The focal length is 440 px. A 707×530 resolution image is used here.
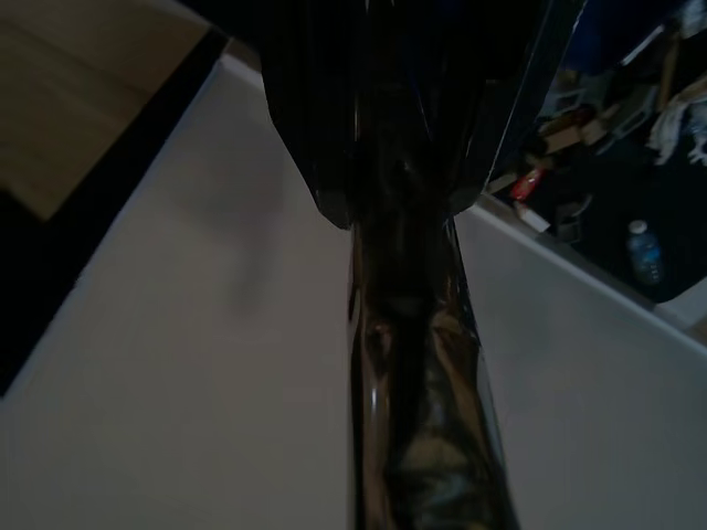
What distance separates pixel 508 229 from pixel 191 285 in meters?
0.71

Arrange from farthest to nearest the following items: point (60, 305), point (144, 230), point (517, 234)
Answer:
point (517, 234)
point (144, 230)
point (60, 305)

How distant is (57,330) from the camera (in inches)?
9.95

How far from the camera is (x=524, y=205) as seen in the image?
960 mm

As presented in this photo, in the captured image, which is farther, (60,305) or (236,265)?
(236,265)

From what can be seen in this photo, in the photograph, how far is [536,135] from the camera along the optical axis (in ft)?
2.73

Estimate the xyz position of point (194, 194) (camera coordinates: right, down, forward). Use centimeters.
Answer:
(-14.5, -7.3, 41.3)

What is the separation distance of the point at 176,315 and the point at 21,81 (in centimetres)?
78.7

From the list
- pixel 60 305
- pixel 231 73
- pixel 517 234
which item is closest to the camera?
pixel 60 305

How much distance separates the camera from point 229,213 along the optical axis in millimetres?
420

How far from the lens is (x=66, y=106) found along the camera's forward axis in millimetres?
831

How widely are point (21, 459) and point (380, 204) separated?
222 millimetres

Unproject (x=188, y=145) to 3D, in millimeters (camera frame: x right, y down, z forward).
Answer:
(-170, -133, 464)

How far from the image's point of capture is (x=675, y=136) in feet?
2.74

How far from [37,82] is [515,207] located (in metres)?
0.96

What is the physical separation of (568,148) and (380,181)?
94.1 cm

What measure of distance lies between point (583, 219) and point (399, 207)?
1.07 metres

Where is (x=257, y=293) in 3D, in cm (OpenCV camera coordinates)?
(-7.7, 1.7, 36.9)

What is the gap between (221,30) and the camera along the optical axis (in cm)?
75.0

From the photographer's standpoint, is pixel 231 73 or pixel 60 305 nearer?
pixel 60 305

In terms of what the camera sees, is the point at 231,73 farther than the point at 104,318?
Yes

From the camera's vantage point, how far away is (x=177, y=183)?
41.0cm

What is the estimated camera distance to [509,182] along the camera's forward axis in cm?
91.6
